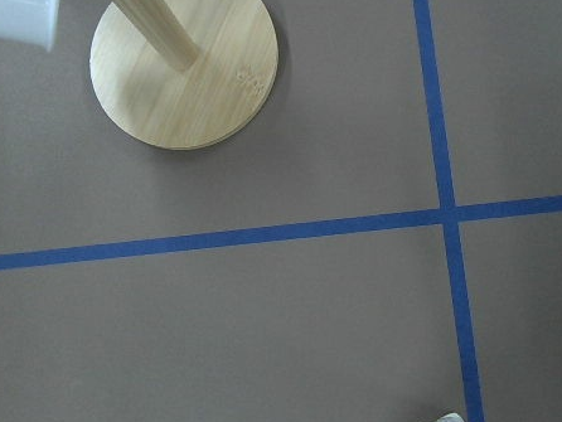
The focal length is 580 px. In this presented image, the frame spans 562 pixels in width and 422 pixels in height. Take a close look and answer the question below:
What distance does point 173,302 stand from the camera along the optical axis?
38.3cm

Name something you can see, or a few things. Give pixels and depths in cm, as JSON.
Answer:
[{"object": "wooden mug tree", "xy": [182, 57], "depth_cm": 36.4}]

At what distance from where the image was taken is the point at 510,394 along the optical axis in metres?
0.355

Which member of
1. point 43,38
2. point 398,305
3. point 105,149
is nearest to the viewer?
point 43,38

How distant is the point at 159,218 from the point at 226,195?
1.83 inches

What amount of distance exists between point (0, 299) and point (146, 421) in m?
0.126

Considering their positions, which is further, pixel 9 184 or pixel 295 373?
pixel 9 184

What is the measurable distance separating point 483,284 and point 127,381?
9.17 inches

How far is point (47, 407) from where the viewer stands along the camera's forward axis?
1.267ft

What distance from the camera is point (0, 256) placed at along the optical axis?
0.399 metres

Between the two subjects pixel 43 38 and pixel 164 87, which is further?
pixel 164 87

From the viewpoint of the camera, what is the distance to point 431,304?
364 mm

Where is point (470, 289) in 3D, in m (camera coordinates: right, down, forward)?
(0.118, 0.049, 0.362)

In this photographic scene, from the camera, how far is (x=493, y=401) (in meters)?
0.356

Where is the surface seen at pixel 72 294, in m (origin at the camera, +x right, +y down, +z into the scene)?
(-0.136, 0.054, 0.391)

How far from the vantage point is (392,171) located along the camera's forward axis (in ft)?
1.227

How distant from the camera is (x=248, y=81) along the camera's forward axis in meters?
0.378

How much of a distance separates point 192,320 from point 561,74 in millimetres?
286
